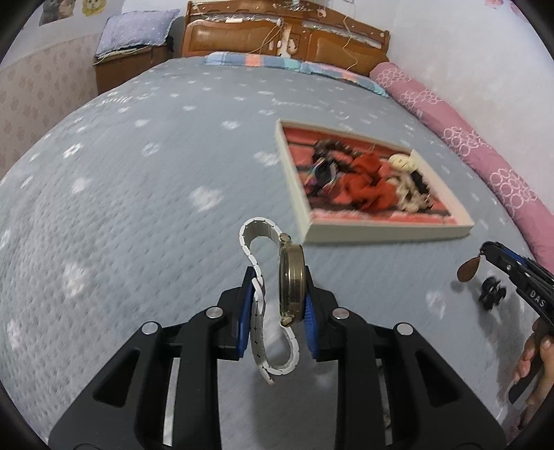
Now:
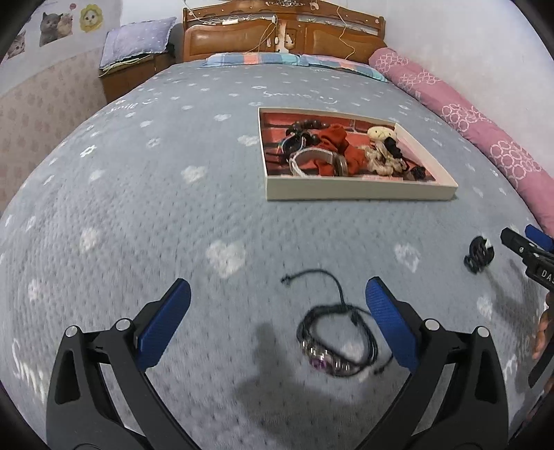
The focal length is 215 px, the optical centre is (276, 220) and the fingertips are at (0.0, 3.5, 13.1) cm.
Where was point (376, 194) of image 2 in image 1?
[409, 236]
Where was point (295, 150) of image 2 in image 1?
[327, 180]
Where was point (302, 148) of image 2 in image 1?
[334, 178]
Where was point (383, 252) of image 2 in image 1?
[417, 301]
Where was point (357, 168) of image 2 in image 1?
[389, 205]
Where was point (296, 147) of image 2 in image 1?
[327, 176]
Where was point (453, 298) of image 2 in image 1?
[470, 340]
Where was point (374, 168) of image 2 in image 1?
[404, 206]
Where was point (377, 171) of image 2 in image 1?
[407, 209]
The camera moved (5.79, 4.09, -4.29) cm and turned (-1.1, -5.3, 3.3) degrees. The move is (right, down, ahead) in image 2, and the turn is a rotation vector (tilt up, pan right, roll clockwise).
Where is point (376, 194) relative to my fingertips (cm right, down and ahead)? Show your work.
In image 1: (409, 236)
Lens distortion: too large to triangulate
Depth by eye ≈ 26.1 cm
Right of the camera ≈ 13.2 cm
Down from the camera ≈ -3.4 cm
From the fingertips = (right, down, depth) - fingertips = (13.2, -3.4, 26.1) - (0.0, 3.5, 13.1) = (13.2, -6.9, 13.0) cm
Would closing now pinch that exact spot? no
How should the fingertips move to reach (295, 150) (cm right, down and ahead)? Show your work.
In image 1: (327, 180)
Lens distortion: small
Corrected for the turn = (327, 180) rotated by (1.1, 5.3, -3.3) degrees = (346, 171)
Parallax in x = 346 - 295 = 51 px
Pixels from centre = 346 - 276 = 70 px
Depth = (focal length * move right - pixels from centre * move ahead) / parallax = (215 * 5.79 - 70 * (-4.29)) / 51 = (1244.85 - (-300.3)) / 51 = 1545.15 / 51 = 30.3 cm
Right of the camera ≈ 2.7 cm
Down from the camera ≈ -10.3 cm
From the fingertips = (right, down, depth) - fingertips = (2.7, -10.3, 30.3) - (0.0, 3.5, 13.1) = (2.7, -13.8, 17.2) cm
Would closing now pinch that exact spot? no
